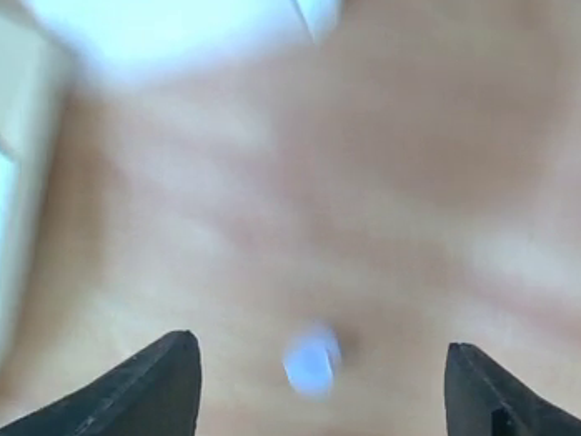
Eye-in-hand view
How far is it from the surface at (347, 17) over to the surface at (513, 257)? 11.6 centimeters.
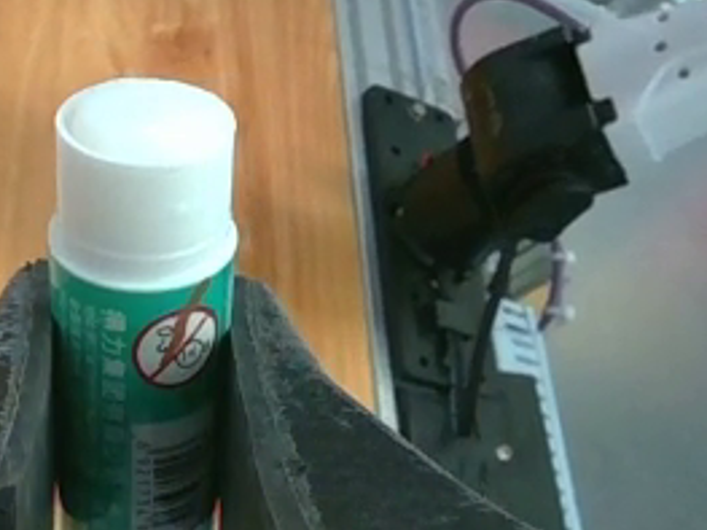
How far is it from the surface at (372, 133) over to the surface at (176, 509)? 59.9 centimeters.
